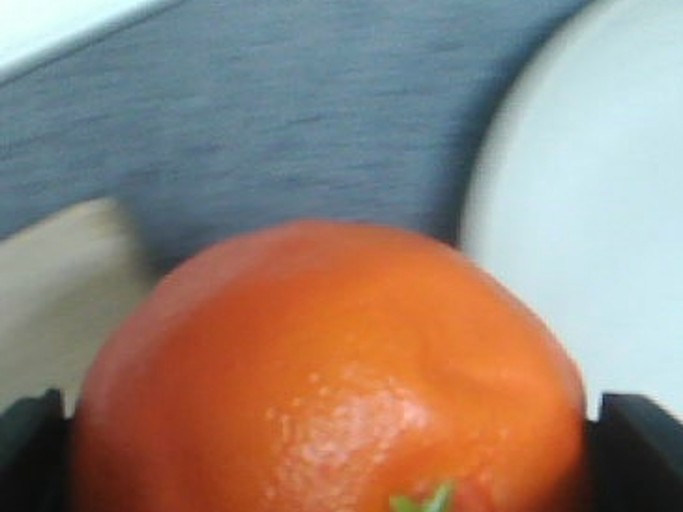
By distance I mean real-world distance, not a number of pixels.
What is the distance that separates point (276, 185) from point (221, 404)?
0.463 ft

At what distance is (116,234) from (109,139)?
32 millimetres

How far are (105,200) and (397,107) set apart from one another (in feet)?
0.264

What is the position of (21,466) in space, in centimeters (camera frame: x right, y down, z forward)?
(-3.4, 2.2, 9.7)

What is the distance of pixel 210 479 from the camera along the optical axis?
0.090 metres

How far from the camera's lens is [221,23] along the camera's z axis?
0.237 meters

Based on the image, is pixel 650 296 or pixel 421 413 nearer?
pixel 421 413

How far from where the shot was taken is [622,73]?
0.252 metres

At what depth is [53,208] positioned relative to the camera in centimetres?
21.4

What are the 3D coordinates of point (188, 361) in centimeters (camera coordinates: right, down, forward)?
(-1.6, 1.1, 9.7)

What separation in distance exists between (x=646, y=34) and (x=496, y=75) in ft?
0.135

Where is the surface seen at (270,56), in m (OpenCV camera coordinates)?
(-0.019, -0.052, 0.238)

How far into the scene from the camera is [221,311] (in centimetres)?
10.0

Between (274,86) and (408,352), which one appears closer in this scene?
(408,352)

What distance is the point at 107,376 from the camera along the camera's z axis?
10.5 cm

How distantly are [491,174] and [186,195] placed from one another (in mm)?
76

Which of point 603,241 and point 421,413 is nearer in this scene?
point 421,413

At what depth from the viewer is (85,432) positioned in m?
0.104

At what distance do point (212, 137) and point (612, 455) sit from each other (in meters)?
0.149

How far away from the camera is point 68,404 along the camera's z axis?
0.622 feet

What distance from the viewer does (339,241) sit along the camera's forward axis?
0.110 metres
